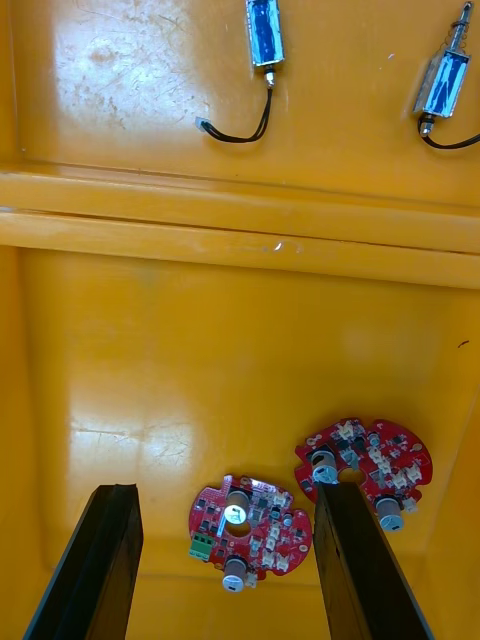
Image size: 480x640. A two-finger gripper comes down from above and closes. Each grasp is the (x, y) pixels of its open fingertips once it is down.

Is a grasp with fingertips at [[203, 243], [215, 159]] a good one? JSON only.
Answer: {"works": false, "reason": "misses"}

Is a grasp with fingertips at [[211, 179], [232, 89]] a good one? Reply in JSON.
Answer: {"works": true}

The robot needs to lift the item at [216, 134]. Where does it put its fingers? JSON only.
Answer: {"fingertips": [[229, 165], [234, 107]]}

